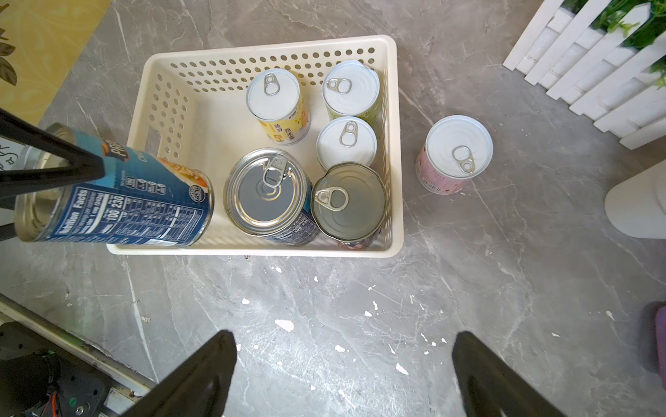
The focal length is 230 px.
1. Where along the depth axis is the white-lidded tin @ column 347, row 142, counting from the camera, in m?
about 0.29 m
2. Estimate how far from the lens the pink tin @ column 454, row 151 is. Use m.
about 0.27 m
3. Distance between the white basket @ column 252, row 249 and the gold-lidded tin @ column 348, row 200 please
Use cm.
about 12 cm
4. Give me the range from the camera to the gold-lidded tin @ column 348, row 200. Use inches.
about 9 in
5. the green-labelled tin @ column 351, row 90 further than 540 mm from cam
no
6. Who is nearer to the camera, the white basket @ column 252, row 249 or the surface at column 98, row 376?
the white basket @ column 252, row 249
